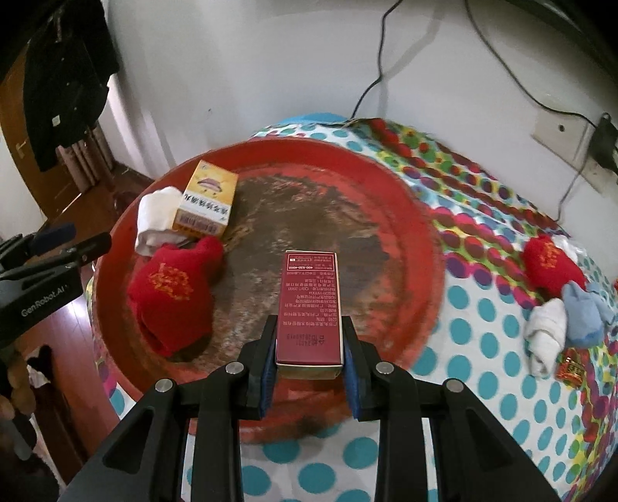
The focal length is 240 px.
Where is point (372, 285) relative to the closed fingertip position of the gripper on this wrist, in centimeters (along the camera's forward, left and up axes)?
(6.5, -5.3, 1.7)

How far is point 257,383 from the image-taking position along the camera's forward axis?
7.2cm

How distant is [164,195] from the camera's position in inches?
8.29

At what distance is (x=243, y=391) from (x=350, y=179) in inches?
10.48

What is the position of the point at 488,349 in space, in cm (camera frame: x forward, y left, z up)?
(15.1, -15.4, -7.5)

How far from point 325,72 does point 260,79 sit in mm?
163

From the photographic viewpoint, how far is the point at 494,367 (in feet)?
0.462

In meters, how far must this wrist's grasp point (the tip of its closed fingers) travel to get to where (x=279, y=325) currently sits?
0.032

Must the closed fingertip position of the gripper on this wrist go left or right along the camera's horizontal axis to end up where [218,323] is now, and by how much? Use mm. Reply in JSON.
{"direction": "left", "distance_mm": 73}

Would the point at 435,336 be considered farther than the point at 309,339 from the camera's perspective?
Yes

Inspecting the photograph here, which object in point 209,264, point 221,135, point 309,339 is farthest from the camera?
point 221,135

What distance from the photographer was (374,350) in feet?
0.293

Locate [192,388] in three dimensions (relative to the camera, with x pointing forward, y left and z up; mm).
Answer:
(69, 41, -45)

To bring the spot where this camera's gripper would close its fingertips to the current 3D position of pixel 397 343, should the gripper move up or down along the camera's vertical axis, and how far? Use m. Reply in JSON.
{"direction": "down", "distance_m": 0.021}

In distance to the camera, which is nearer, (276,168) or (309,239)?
(309,239)

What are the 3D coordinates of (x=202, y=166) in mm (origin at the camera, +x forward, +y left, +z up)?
(228, 116, 105)

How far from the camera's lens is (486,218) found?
0.242m

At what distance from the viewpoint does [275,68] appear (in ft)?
1.178

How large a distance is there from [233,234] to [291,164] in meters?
0.137

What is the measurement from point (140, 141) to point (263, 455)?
1.540 meters

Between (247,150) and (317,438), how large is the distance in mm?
327

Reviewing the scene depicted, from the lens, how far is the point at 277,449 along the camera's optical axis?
0.121m

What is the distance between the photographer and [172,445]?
1.77 inches

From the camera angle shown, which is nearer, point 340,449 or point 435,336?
point 340,449

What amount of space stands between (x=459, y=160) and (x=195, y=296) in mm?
397

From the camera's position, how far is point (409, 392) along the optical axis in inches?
2.48

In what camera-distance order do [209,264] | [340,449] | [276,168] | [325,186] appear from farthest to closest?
[276,168] > [325,186] > [209,264] > [340,449]
